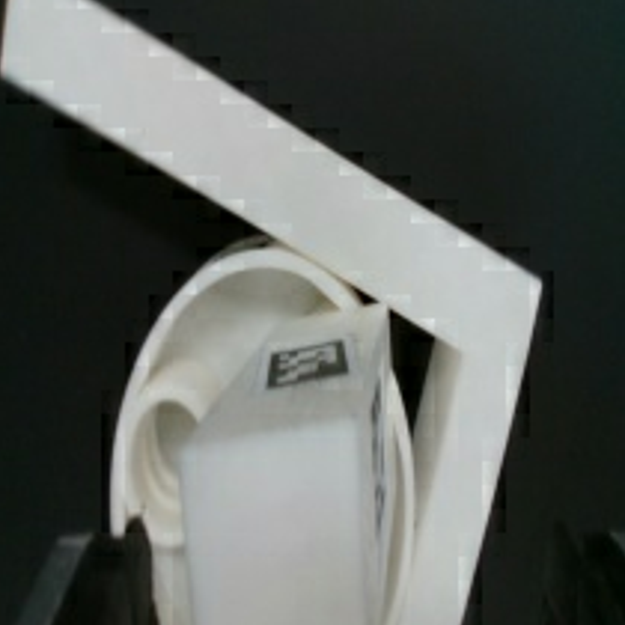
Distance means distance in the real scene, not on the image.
**Measure the straight-line distance from the spot at pixel (492, 165) to the spot at pixel (159, 230). A rough figure will do.**
approx. 5 inches

**How far off is the spot at pixel (599, 331) from the spot at pixel (245, 87)? A rough figure will do.**
approx. 6 inches

**Report the depth value at the spot at pixel (16, 227). A rough figure will do.**
approx. 7 inches

**What distance is the spot at pixel (319, 87) from the camera at? A rough figure will do.**
approx. 7 inches

